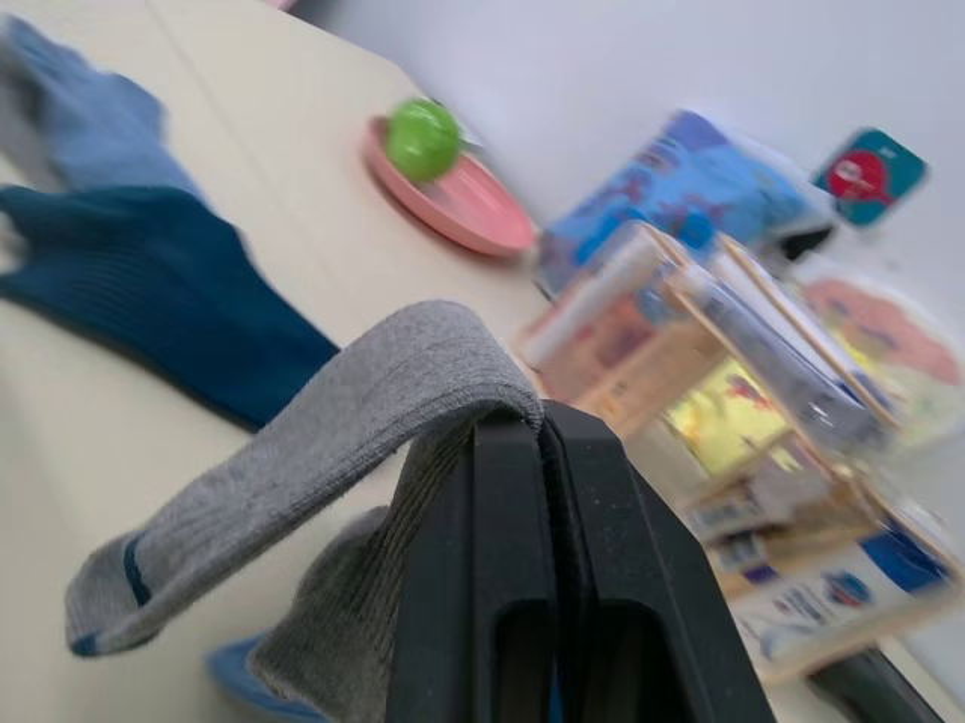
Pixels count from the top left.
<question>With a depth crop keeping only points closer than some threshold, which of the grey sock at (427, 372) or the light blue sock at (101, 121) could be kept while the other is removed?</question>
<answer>the grey sock</answer>
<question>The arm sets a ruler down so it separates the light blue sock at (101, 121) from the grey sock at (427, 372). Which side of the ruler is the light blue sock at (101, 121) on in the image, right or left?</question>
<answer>left</answer>
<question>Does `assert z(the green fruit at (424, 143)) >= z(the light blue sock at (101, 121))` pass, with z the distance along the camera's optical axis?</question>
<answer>yes</answer>
